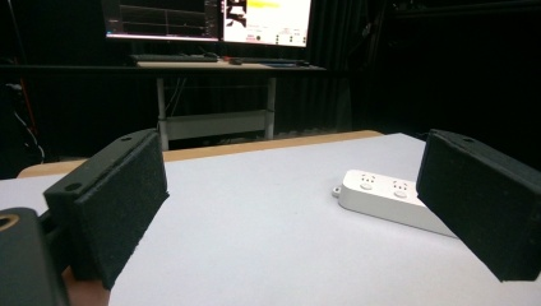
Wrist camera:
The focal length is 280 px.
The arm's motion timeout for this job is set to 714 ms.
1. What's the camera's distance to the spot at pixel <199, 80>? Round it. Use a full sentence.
The spot at pixel <199, 80> sits 2.2 m from the camera.
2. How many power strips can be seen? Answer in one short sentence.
There is one power strip in view.
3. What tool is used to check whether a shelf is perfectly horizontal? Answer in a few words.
A spirit level
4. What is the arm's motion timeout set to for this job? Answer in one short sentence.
The motion timeout is set to 714 ms.
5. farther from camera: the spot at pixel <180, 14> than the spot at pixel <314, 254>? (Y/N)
Y
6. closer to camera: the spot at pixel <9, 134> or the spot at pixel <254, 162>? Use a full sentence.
For the spot at pixel <9, 134> versus the spot at pixel <254, 162>, closer to the camera is the spot at pixel <254, 162>.
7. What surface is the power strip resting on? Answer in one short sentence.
It is resting on a white tabletop.
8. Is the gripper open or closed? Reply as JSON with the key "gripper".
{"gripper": "open"}
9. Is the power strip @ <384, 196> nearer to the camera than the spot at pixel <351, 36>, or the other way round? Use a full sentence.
In the depth comparison of the spot at pixel <351, 36> and the power strip @ <384, 196>, the closer one is the power strip @ <384, 196>.
